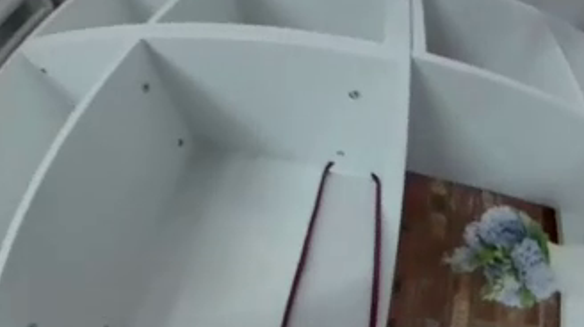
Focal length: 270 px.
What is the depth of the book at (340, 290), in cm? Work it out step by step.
Actual size ≈ 4.8 cm
Opposite edges: (294, 281), (380, 299)
Size in the image = √((380 - 294)² + (299 - 281)²) = 88 px
Depth = focal length · actual size / size in the image = 270 · 4.8 / 88 = 14.7 cm
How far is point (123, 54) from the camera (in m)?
0.260
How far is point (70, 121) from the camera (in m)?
0.220
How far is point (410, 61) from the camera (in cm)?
26.4
